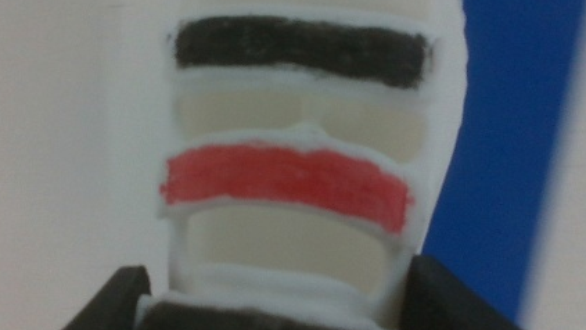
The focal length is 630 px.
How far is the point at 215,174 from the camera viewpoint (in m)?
0.103

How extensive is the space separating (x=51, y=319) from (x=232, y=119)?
0.696 feet

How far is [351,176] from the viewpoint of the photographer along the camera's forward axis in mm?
100

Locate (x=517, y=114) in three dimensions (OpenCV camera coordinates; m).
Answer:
(0.080, -0.018, 0.229)

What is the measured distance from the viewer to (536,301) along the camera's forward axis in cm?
24.1

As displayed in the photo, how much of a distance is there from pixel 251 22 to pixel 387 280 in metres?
0.049

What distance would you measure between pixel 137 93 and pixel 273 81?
6.35 inches

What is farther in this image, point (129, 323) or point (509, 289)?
point (509, 289)

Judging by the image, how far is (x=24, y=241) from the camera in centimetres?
27.2

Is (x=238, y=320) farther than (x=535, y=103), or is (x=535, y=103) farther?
(x=535, y=103)

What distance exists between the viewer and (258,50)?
4.11 inches

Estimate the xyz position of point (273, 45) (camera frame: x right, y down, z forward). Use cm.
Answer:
(-0.3, -2.0, 10.4)

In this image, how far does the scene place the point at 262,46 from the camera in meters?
0.104

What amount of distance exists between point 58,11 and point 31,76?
30mm

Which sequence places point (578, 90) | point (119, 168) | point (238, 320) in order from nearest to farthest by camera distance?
point (238, 320), point (578, 90), point (119, 168)

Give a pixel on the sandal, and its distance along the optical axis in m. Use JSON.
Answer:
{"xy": [299, 168], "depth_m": 0.099}

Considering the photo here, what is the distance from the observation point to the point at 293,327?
0.307 ft

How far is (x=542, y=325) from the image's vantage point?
243mm
